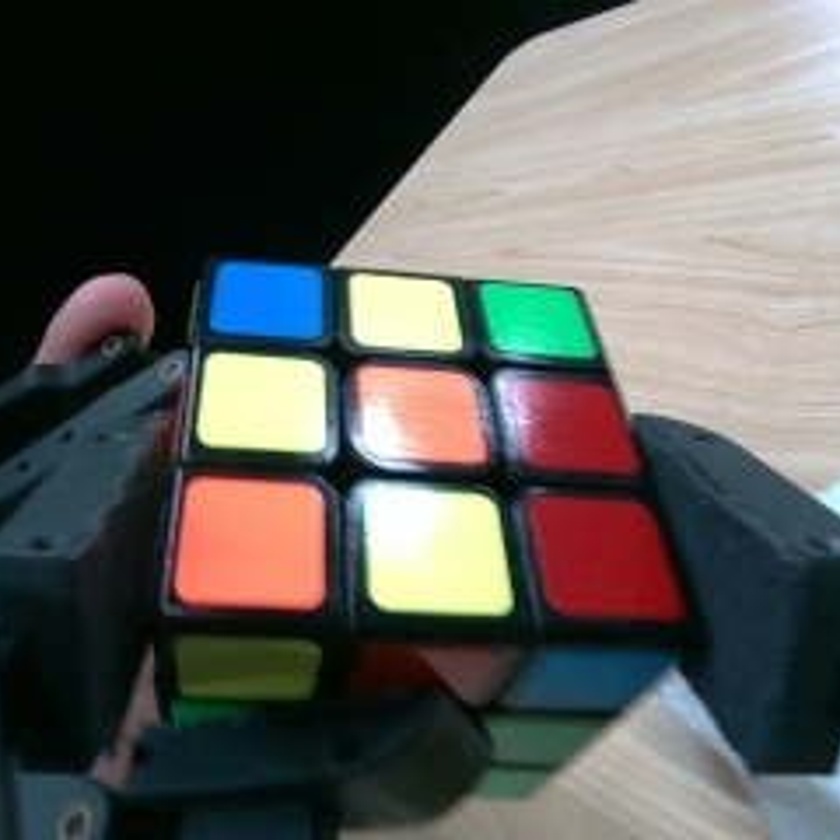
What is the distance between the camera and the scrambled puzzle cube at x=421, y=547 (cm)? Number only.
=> 7.8
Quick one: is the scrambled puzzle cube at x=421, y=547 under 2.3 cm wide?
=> No.
